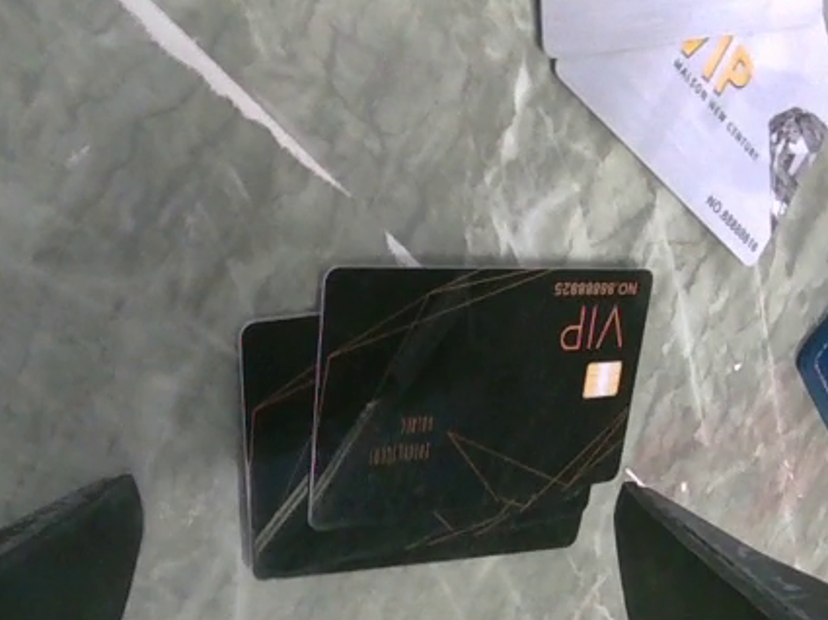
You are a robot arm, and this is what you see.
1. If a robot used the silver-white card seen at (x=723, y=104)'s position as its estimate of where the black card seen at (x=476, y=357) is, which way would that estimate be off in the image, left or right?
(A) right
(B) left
A
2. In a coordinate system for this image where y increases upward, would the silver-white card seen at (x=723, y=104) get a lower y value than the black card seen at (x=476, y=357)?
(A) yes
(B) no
B
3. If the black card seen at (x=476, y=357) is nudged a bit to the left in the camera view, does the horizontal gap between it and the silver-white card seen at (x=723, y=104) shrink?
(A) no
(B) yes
A
